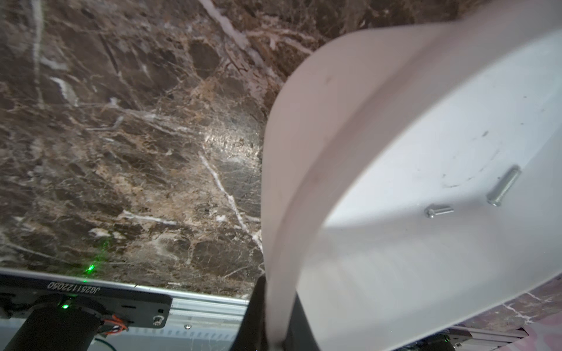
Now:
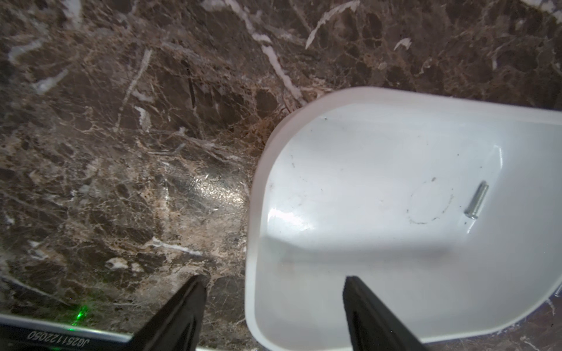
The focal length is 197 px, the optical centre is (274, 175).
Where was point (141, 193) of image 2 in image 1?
[96, 171]
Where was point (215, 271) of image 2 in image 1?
[193, 237]
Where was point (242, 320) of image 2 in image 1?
[230, 275]
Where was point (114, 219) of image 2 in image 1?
[80, 195]
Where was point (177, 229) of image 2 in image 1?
[145, 203]
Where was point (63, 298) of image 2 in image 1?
[65, 259]
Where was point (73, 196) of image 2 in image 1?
[31, 176]
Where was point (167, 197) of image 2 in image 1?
[123, 174]
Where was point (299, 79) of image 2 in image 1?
[241, 21]
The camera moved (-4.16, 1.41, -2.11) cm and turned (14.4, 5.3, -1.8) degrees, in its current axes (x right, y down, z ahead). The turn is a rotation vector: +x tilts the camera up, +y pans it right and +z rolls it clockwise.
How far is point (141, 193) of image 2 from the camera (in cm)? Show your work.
In image 1: (96, 171)
Lens distortion: small
Corrected for the turn = (96, 171) rotated by (-14.4, -5.3, 1.8) degrees = (54, 217)
Shift in x = 54 - 141 = -87 px
Pixels from centre = 54 - 274 = -220 px
Depth = (focal length × move right - pixels from centre × move ahead) / shift = (197 × (-4.16) - (-220) × (-2.11)) / (-87) = (-819.52 - 464.2) / (-87) = -1283.72 / (-87) = 14.8 cm
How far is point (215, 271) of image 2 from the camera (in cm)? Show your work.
In image 1: (193, 237)
Lens distortion: small, but non-square pixels can throw off triangulation
Depth ≈ 18.2 cm
